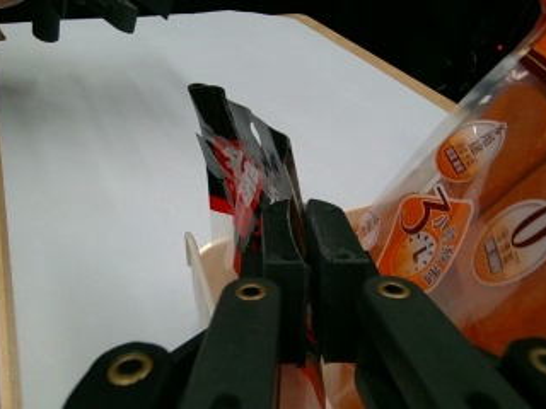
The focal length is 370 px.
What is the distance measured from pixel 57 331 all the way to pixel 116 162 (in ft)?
0.560

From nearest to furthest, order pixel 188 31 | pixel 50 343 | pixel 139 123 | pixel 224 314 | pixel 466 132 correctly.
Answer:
pixel 224 314
pixel 466 132
pixel 50 343
pixel 139 123
pixel 188 31

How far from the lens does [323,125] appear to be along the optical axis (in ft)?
1.432

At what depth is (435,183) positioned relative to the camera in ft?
0.632

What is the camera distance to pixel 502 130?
173mm

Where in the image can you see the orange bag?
(505, 247)

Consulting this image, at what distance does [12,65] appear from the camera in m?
0.462

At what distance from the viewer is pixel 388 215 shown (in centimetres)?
21.5

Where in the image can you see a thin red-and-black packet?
[246,171]

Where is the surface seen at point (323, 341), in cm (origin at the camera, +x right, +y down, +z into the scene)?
(1.1, 3.0, 8.1)

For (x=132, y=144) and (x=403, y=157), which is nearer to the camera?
(x=132, y=144)

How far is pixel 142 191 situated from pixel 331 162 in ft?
0.616

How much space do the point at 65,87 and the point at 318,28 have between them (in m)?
0.504

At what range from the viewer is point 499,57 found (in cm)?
186.2

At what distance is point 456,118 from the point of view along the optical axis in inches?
8.12

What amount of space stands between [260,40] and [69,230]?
465 millimetres

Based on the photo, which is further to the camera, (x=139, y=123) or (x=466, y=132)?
(x=139, y=123)

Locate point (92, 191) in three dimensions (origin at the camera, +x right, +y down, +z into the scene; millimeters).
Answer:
(-154, -11, 315)

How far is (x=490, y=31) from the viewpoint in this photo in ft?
5.835
